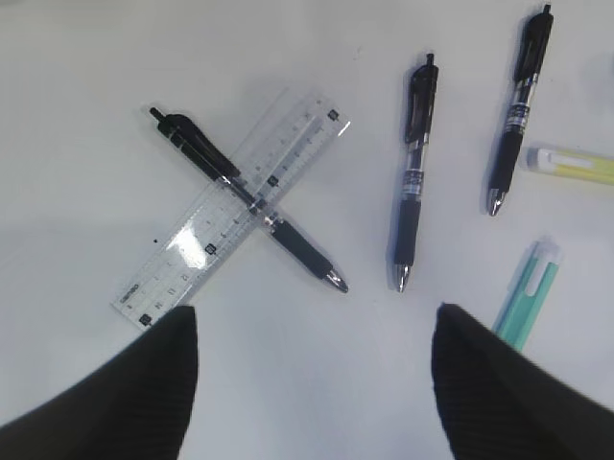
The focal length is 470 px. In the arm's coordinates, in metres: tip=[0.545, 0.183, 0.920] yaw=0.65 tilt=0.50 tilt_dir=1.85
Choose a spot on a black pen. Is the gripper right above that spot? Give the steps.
Black pen: at (538, 28)
Spot straight below the gripper: (261, 296)
Gap right in the picture ≈ 0.176 m
Gap up in the picture ≈ 0.170 m
Picture right, in the arm's axes = (cos(yaw), sin(yaw)) = (cos(0.65), sin(0.65)) = (0.796, 0.605)
Picture up, in the arm's axes = (-sin(yaw), cos(yaw)) = (-0.605, 0.796)
Move = gap right × picture right + gap up × picture up = 0.176 × (0.796, 0.605) + 0.170 × (-0.605, 0.796) = (0.037, 0.242) m
Goal = tip + move = (0.545, 0.183) + (0.037, 0.242) = (0.582, 0.425) m
Distance to move = √(0.037² + 0.242²) = 0.245 m
Lined up (within 0.02 m)? 0.245 ≥ 0.02, so no
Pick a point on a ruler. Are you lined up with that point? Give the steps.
Ruler: at (299, 124)
Spot straight below the gripper: (261, 296)
Gap right in the picture ≈ 0.020 m
Gap up in the picture ≈ 0.097 m
Picture right, in the arm's axes = (cos(yaw), sin(yaw)) = (cos(0.65), sin(0.65)) = (0.796, 0.605)
Picture up, in the arm's axes = (-sin(yaw), cos(yaw)) = (-0.605, 0.796)
Move = gap right × picture right + gap up × picture up = 0.020 × (0.796, 0.605) + 0.097 × (-0.605, 0.796) = (-0.043, 0.089) m
Goal = tip + move = (0.545, 0.183) + (-0.043, 0.089) = (0.502, 0.272) m
Distance to move = √((-0.043)² + 0.089²) = 0.099 m
Lined up (within 0.02 m)? 0.099 ≥ 0.02, so no
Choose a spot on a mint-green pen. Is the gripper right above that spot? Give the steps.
Mint-green pen: at (514, 325)
Spot straight below the gripper: (261, 296)
Gap right in the picture ≈ 0.151 m
Gap up in the picture ≈ -0.018 m
Picture right, in the arm's axes = (cos(yaw), sin(yaw)) = (cos(0.65), sin(0.65)) = (0.796, 0.605)
Picture up, in the arm's axes = (-sin(yaw), cos(yaw)) = (-0.605, 0.796)
Move = gap right × picture right + gap up × picture up = 0.151 × (0.796, 0.605) + (-0.018) × (-0.605, 0.796) = (0.131, 0.077) m
Goal = tip + move = (0.545, 0.183) + (0.131, 0.077) = (0.676, 0.260) m
Distance to move = √(0.131² + 0.077²) = 0.152 m
Lined up (within 0.02 m)? 0.152 ≥ 0.02, so no
